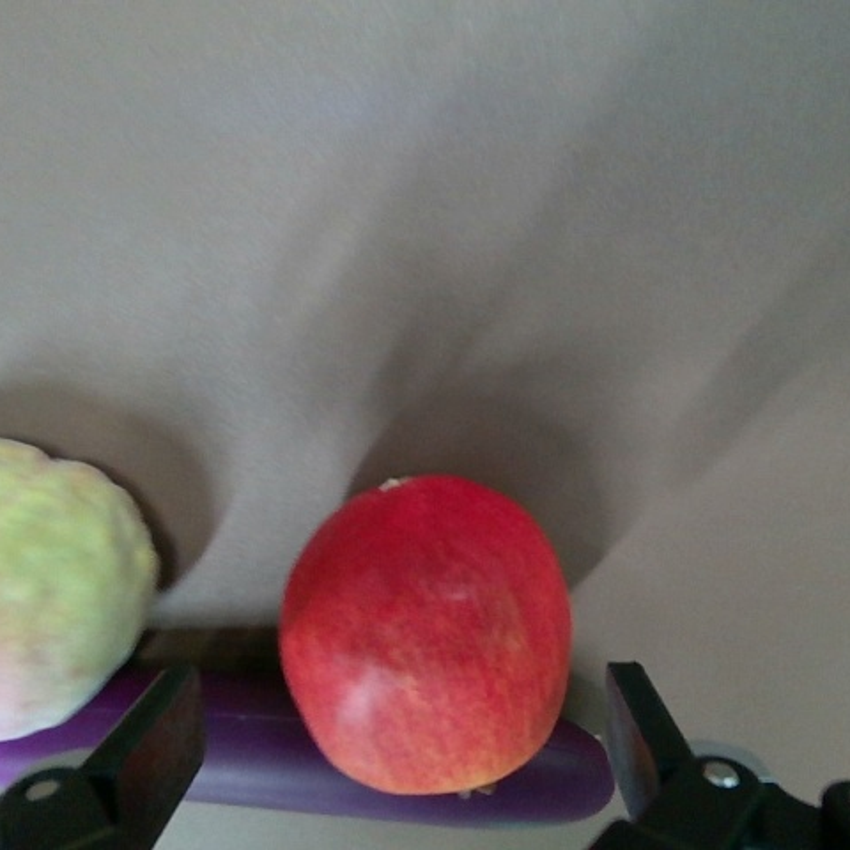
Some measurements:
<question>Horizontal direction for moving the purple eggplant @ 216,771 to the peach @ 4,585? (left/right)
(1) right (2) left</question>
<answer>(2) left</answer>
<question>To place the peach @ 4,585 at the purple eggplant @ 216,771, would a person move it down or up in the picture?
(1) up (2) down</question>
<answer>(2) down</answer>
